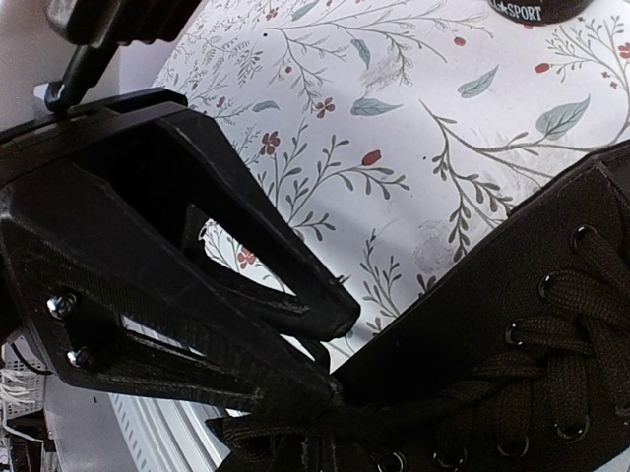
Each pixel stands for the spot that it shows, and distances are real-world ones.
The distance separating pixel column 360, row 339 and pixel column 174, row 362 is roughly 3.5 inches.
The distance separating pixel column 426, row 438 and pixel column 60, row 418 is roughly 24.9 inches.
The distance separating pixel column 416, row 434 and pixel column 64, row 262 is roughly 3.5 inches.
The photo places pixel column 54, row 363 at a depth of 2.8 inches.
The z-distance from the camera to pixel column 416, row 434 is 2.9 inches.
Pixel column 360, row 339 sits 5.8 inches from the camera.
